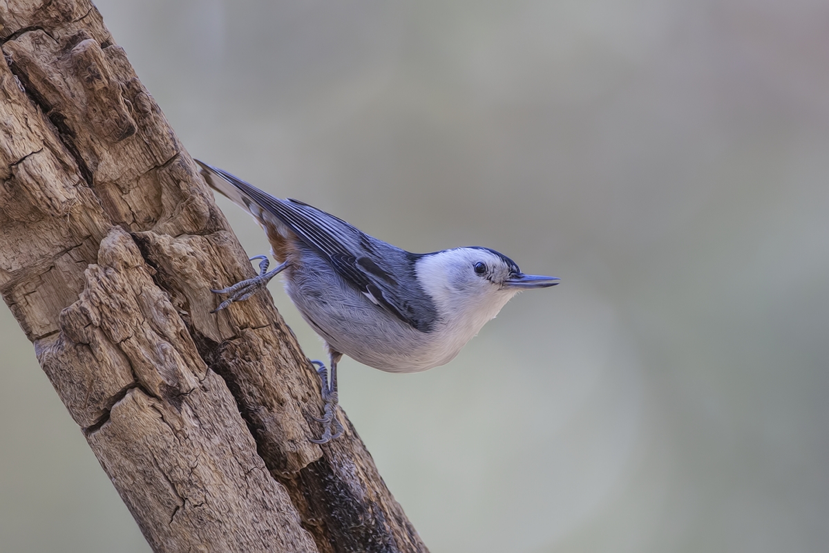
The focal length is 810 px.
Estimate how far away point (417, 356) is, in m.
0.285
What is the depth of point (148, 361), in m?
0.233
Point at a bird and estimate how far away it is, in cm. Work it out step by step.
Pixel: (369, 289)
Edges: (195, 160), (481, 327)
Apparent size = √((481 - 195)² + (327 - 160)²) = 331 px
Real size ≈ 12.0 cm
Distance = focal length · real size / apparent size = 810 · 12.0 / 331 = 29.4 cm
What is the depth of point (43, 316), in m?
0.239
